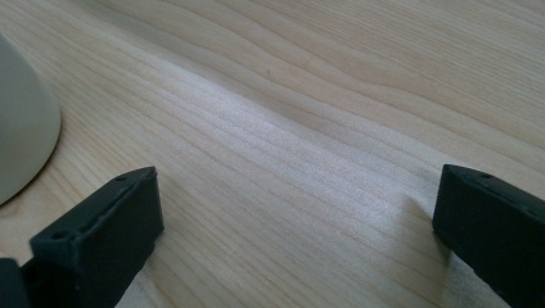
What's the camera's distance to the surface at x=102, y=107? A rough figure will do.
around 120 mm
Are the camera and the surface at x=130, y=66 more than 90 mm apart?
yep
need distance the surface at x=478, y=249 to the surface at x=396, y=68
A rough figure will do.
around 89 mm
